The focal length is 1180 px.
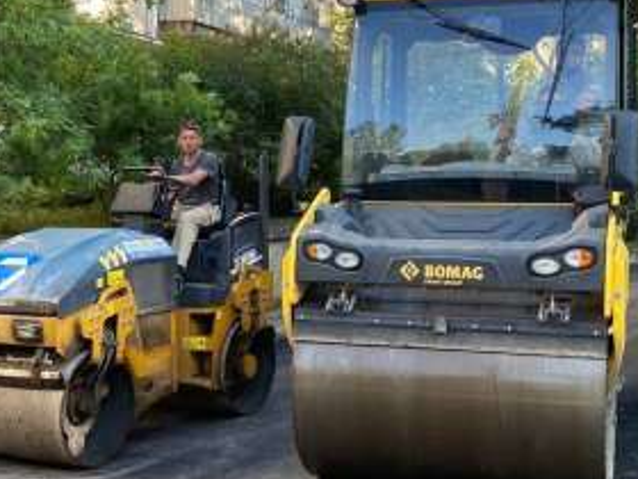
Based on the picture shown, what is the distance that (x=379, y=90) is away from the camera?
24.6 feet

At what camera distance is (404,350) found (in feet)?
20.0

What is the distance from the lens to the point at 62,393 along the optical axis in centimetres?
705

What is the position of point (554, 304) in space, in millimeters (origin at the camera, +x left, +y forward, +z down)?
(-1195, 6069, 330)

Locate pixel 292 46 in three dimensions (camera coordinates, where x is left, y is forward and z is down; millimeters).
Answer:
(422, 18540, -3036)

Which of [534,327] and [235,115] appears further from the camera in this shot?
[235,115]

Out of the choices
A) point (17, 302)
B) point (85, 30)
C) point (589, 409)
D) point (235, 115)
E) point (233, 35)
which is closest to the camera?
point (589, 409)

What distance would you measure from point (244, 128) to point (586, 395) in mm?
11887

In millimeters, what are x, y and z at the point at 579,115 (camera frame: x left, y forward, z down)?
(-1551, 7128, -742)

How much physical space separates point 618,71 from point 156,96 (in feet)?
25.2

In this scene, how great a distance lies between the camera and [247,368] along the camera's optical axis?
9.68 meters

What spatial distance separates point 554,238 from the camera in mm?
6216

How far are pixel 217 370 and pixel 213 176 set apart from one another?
1500mm

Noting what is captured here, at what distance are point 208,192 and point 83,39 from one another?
450 centimetres

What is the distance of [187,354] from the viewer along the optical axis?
881cm

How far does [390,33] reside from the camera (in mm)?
7495

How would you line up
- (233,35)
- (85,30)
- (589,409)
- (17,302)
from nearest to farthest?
(589,409), (17,302), (85,30), (233,35)

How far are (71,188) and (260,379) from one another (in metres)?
5.63

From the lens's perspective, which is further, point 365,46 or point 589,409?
point 365,46

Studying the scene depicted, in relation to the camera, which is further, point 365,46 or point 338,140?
point 338,140

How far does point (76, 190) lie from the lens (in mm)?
14822

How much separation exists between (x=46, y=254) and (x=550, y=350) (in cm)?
326

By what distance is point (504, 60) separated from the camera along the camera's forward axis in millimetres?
7271
